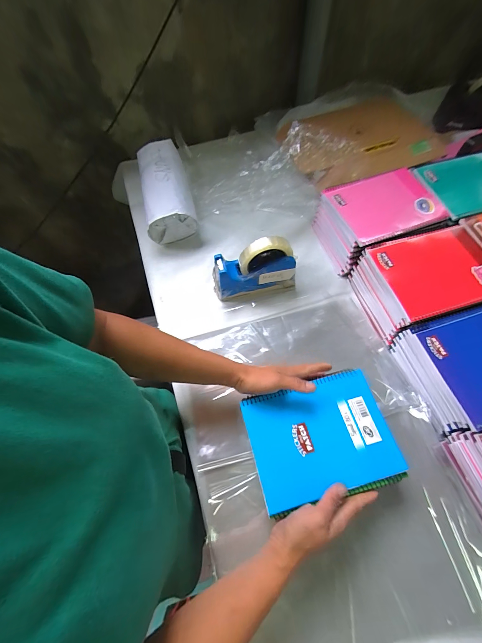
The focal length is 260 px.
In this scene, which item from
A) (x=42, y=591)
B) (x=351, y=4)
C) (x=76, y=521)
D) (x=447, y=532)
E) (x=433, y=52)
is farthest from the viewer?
(x=433, y=52)

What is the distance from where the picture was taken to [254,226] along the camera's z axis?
0.639 meters

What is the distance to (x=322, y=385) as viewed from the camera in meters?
0.408

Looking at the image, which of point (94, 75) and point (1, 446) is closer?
point (1, 446)

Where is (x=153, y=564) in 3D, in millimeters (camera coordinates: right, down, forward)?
(-72, 201, 218)

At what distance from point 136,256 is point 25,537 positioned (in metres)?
1.114

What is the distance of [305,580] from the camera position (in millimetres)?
353

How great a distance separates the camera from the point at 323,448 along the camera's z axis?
14.64 inches

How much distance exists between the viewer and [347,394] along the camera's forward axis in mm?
401

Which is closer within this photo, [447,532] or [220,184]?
[447,532]

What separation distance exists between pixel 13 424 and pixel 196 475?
322 mm

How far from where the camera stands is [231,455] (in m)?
0.422

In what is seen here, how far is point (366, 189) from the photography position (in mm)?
554

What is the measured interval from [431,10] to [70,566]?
4.594ft

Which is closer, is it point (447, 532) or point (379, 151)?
point (447, 532)

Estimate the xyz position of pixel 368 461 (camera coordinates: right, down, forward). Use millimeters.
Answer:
(176, 192, 363)

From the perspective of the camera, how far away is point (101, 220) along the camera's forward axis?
0.984 metres

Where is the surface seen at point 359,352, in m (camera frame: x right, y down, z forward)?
(0.222, 0.058, 0.493)

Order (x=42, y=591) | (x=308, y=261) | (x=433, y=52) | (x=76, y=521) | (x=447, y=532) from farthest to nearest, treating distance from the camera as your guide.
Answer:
(x=433, y=52) > (x=308, y=261) > (x=447, y=532) > (x=76, y=521) > (x=42, y=591)

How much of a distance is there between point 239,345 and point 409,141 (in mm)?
643

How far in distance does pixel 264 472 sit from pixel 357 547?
0.172 meters

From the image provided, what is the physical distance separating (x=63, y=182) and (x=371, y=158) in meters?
0.897

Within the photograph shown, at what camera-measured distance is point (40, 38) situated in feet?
1.859
